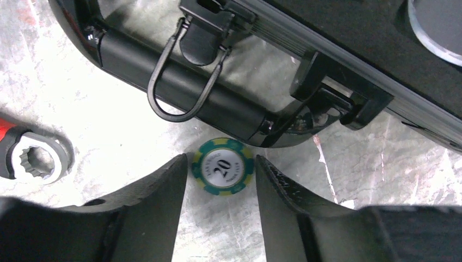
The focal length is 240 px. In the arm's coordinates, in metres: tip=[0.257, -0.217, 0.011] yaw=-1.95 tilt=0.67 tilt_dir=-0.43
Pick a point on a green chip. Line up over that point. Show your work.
Green chip: at (222, 168)
Going straight down, the gripper lands at: (220, 159)
Error right in the picture ≈ 0.001 m
Error up in the picture ≈ -0.006 m
Picture right, in the arm's axes = (cos(yaw), sin(yaw)) = (cos(-1.95), sin(-1.95)) = (-0.370, -0.929)
Picture up, in the arm's axes = (-sin(yaw), cos(yaw)) = (0.929, -0.370)
Move = error right * picture right + error up * picture up = 0.001 * (-0.370, -0.929) + (-0.006) * (0.929, -0.370) = (-0.006, 0.001) m
Target = tip + move = (0.257, -0.217) + (-0.006, 0.001) = (0.251, -0.216) m
Length of the move = sqrt((-0.006)^2 + 0.001^2) = 0.006 m
Lined up before moving (within 0.02 m)? 0.006 < 0.02, so yes
